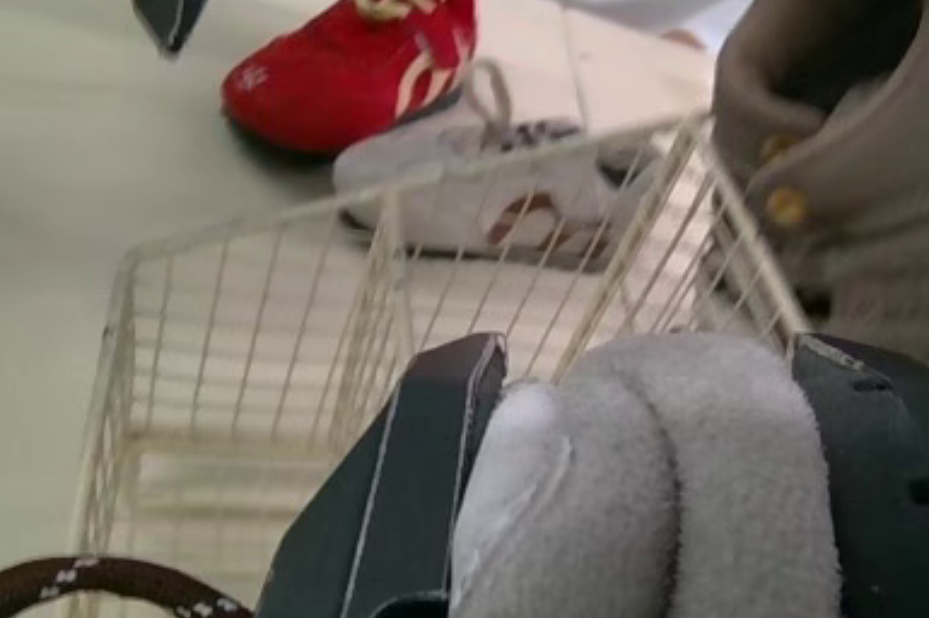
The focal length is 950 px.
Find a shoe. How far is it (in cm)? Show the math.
Position in the image: (377, 61)
Endpoints: (328, 10), (388, 128)
Span in the image = sqrt((388 - 328)^2 + (128 - 10)^2) = 132 px
Physical span: about 6.6 cm
Distance from the camera = focal length * physical span / span in the image = 950 * 6.6 / 132 = 47.5 cm
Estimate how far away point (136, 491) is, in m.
0.305
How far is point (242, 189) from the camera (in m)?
0.438
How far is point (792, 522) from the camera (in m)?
0.063
